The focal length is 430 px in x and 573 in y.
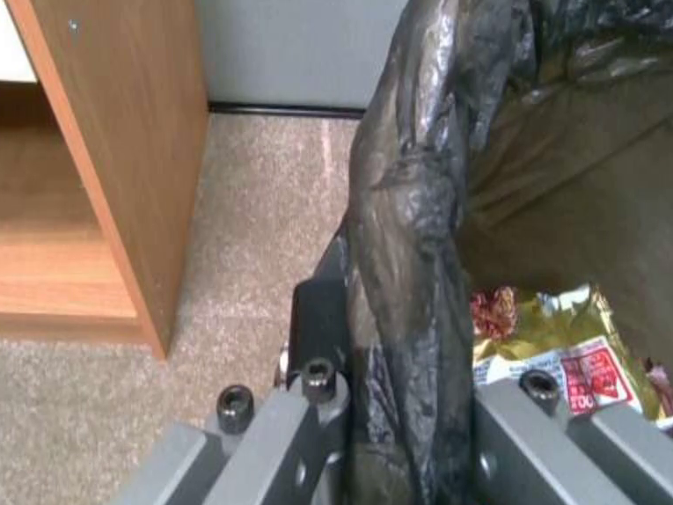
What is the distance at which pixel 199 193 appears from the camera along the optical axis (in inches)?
24.58

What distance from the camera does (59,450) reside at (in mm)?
451

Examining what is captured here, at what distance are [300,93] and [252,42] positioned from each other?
0.099m

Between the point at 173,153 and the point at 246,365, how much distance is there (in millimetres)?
211

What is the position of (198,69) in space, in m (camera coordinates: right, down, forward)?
(-0.198, -0.198, 0.615)

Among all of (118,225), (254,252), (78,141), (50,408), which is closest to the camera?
(78,141)

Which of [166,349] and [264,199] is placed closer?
[166,349]

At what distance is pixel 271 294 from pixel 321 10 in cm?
29.6

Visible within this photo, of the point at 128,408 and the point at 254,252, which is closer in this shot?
the point at 128,408

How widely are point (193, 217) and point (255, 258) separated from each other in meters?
0.105

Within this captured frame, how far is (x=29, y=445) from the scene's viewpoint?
17.71 inches

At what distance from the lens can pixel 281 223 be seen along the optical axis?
0.608 m

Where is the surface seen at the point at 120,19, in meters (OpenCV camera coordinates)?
(-0.186, -0.150, 0.363)

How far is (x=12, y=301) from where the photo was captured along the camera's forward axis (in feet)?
1.474

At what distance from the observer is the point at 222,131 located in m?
0.683

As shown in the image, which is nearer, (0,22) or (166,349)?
(0,22)

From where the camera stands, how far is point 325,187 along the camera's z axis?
64.5cm

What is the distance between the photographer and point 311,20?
597 mm

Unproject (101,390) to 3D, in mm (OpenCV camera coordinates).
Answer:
(-271, 119, 488)

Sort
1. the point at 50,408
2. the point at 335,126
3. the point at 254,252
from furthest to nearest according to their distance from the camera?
the point at 335,126 > the point at 254,252 > the point at 50,408

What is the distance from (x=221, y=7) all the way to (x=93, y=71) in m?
0.300

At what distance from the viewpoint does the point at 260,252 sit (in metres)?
0.585

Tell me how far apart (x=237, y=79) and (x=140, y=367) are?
1.146 ft
